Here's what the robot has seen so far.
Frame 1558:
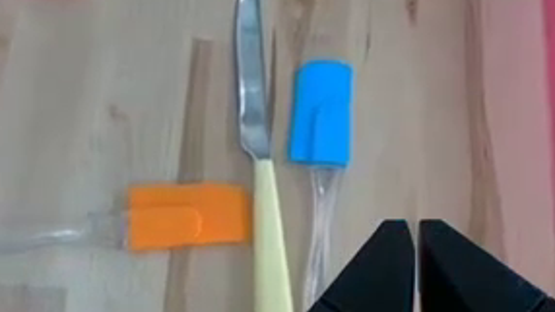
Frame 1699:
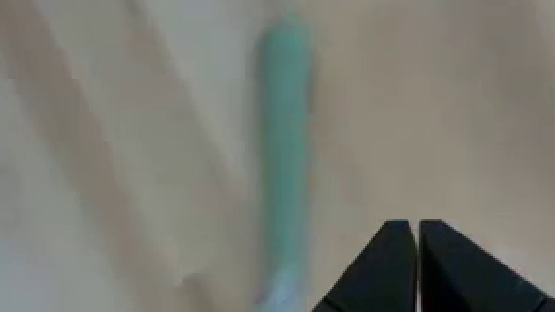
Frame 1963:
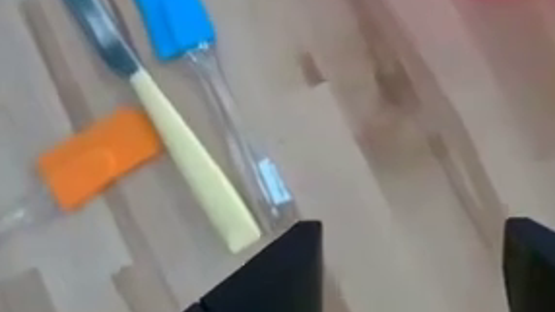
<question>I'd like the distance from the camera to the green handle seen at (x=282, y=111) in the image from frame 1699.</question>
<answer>24.2 centimeters</answer>
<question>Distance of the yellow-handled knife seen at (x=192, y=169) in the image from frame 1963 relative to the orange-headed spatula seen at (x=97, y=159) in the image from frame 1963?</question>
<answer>4.9 centimeters</answer>
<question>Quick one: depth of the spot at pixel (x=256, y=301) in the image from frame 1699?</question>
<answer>26.3 centimeters</answer>
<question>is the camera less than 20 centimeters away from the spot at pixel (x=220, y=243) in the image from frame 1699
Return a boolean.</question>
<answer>false</answer>
